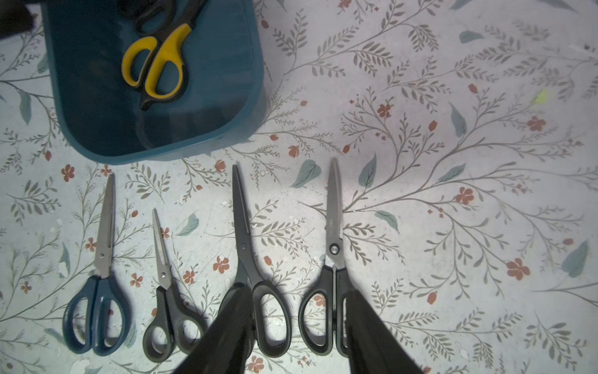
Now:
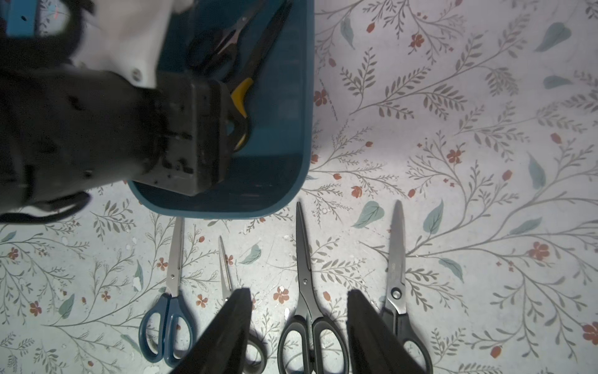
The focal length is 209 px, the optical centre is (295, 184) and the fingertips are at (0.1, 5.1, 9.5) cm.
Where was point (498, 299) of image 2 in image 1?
[431, 245]
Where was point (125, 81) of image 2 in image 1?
out of view
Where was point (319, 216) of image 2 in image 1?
[258, 179]
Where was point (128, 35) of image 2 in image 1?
out of view
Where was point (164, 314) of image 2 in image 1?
[92, 298]
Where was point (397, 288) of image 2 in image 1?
[335, 243]
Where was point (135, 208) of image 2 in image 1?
[60, 186]
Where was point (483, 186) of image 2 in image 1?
[412, 137]
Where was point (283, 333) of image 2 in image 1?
[222, 303]
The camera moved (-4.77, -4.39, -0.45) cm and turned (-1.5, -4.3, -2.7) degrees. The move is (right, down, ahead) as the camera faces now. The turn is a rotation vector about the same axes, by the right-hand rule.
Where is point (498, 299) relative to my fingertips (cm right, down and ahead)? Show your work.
Same point in image 1: (431, 245)
Lens distortion: small, but non-square pixels can throw off triangulation
Depth ≈ 19.4 cm
Right of the camera ≈ 18.8 cm
Down from the camera ≈ 10.0 cm
Offset = (right, down, depth) − fingertips = (18.8, 10.0, 19.4) − (0.1, 5.1, 9.5) = (18.7, 4.9, 9.9) cm
Between the fingers? no
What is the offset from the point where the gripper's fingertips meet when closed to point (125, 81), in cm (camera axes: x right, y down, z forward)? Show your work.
Same point in image 1: out of view, so can't triangulate
Depth ≈ 11.8 cm
Right of the camera ≈ -9.6 cm
Down from the camera ≈ -5.4 cm
Offset = (right, down, depth) − fingertips = (-9.6, -5.4, 11.8) − (0.1, 5.1, 9.5) = (-9.7, -10.5, 2.3) cm
Between the fingers? no
